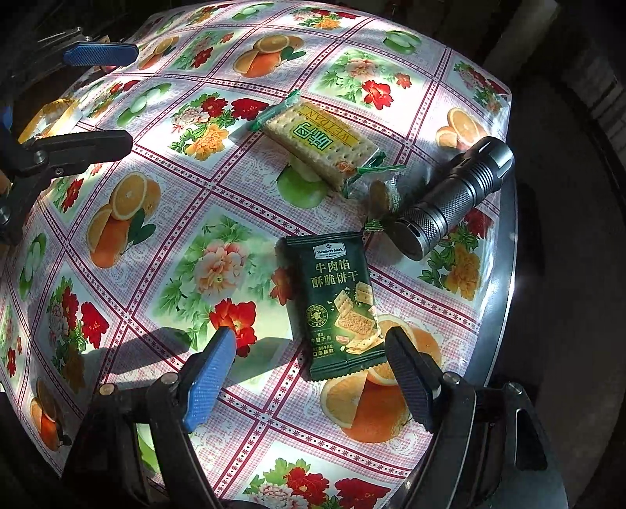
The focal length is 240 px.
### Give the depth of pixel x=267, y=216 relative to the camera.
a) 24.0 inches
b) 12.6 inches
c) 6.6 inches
c

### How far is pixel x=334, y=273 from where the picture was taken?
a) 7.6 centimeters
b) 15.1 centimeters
b

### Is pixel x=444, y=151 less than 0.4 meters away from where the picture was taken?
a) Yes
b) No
a

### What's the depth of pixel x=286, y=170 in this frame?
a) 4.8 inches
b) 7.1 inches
b

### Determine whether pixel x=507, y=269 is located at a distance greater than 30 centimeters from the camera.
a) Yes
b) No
b

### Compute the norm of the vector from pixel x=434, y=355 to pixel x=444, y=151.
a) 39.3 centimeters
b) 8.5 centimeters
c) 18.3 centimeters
c

